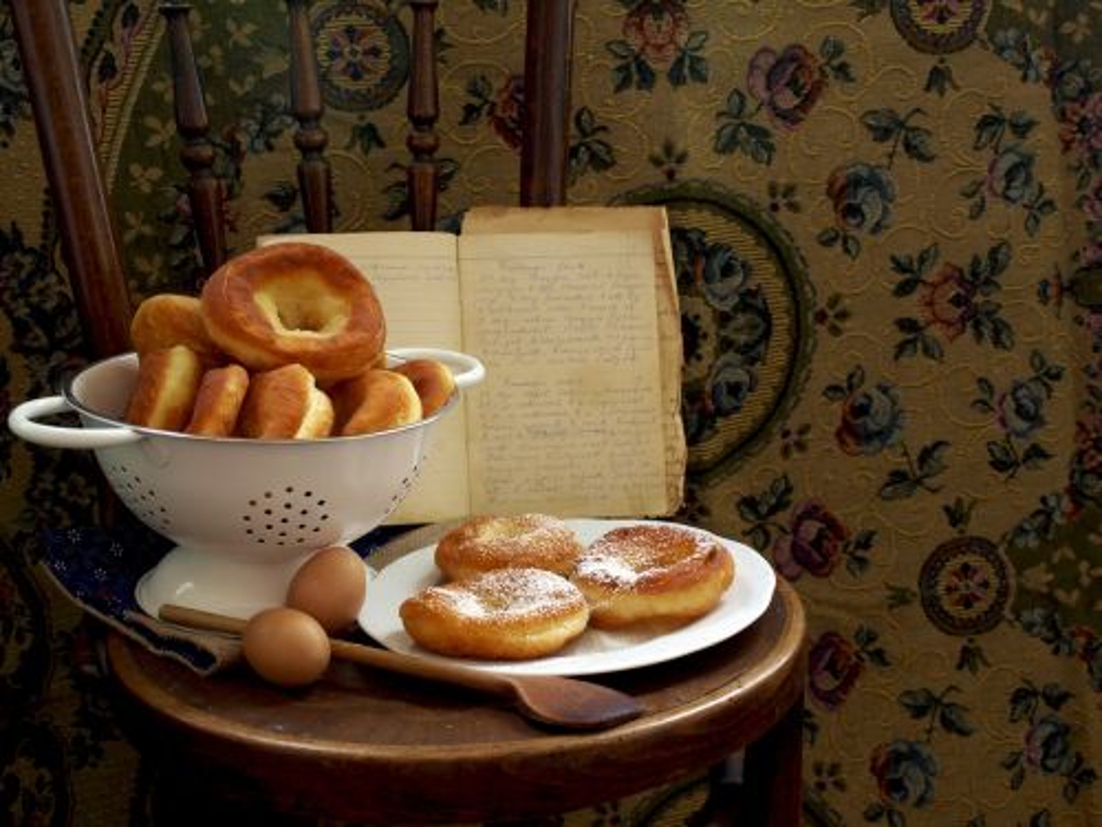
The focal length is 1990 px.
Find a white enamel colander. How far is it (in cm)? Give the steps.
Position in the image: (234, 486)
Edge pixels: (9, 424), (402, 495)
Size in the image = sqrt((402 - 9)^2 + (495 - 424)^2) = 399 px
True size ≈ 22.7 cm
Distance from the camera = focal length * true size / size in the image = 1990 * 22.7 / 399 = 113.2 cm
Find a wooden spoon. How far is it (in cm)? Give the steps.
Position in the image: (499, 684)
Edge pixels: (164, 609), (635, 715)
Size in the image = sqrt((635 - 164)^2 + (715 - 609)^2) = 483 px
True size ≈ 25.8 cm
Distance from the camera = focal length * true size / size in the image = 1990 * 25.8 / 483 = 106.3 cm
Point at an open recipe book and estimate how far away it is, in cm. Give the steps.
Position in the image: (543, 358)
Edge pixels: (463, 221), (640, 512)
Size in the image = sqrt((640 - 463)^2 + (512 - 221)^2) = 341 px
True size ≈ 23.8 cm
Distance from the camera = focal length * true size / size in the image = 1990 * 23.8 / 341 = 138.9 cm
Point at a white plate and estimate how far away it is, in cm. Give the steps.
Position in the image: (593, 640)
Edge pixels: (360, 614), (761, 614)
Size in the image = 761 - 360 = 401 px
True size ≈ 23.4 cm
Distance from the camera = focal length * true size / size in the image = 1990 * 23.4 / 401 = 116.1 cm
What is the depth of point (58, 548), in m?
1.225
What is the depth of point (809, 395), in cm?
165.6
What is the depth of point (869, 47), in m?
1.591
